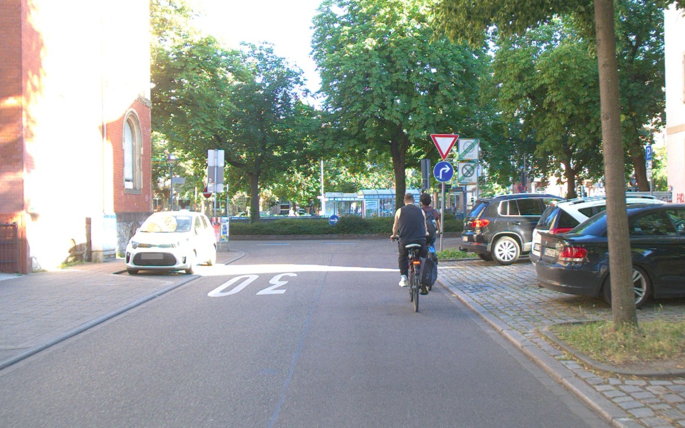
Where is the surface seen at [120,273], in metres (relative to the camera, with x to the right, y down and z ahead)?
(-5.41, 1.39, 16.23)

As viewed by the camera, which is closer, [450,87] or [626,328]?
[626,328]

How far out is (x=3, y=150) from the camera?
51.4 ft

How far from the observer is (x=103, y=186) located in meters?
20.7

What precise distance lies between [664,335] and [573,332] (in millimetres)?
1002

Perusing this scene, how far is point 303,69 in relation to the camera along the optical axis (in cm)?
4097

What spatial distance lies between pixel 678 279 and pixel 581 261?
1.29 metres

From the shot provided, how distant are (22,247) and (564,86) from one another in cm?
2287

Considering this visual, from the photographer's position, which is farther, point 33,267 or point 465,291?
point 33,267

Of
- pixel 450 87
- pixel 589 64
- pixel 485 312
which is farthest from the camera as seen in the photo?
pixel 450 87

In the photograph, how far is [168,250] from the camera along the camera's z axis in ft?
52.2

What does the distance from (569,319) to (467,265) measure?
762cm

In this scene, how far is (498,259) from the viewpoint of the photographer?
1601 centimetres

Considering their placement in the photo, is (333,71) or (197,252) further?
(333,71)

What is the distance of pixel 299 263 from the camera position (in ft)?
60.5

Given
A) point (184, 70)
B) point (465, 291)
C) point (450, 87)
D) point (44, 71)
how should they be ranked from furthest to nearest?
1. point (450, 87)
2. point (184, 70)
3. point (44, 71)
4. point (465, 291)

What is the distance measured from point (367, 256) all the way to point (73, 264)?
8599 mm

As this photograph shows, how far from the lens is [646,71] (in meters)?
30.1

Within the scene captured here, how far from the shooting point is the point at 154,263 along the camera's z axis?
1587 cm

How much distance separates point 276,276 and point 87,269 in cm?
528

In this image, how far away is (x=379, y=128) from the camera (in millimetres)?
37301

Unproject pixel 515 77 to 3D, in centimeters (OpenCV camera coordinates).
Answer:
(727, -544, 2732)

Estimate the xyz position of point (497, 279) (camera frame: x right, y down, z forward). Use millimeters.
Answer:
(3146, 1258, 13266)
